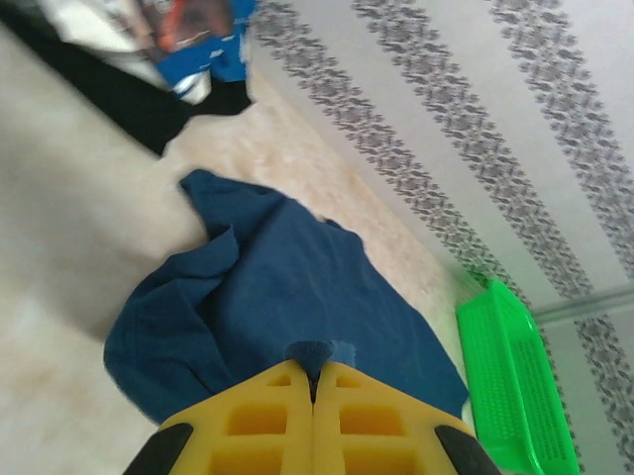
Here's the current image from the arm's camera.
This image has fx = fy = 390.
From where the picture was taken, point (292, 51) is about 22.6 in away.
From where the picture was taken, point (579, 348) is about 33.9 in away.
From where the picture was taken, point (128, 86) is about 13.8 in away.
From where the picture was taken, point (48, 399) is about 10.0 in away.
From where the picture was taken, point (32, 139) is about 12.1 in away.
